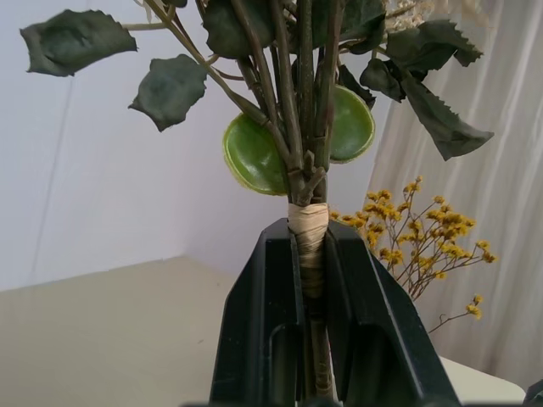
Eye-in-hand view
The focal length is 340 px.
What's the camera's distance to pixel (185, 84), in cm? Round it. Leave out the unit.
10
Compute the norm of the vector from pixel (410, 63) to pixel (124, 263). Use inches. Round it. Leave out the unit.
29
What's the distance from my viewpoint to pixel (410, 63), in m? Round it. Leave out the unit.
0.10
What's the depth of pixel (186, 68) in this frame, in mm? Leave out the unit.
99
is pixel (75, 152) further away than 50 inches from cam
No
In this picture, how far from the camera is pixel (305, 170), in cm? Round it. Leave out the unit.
8
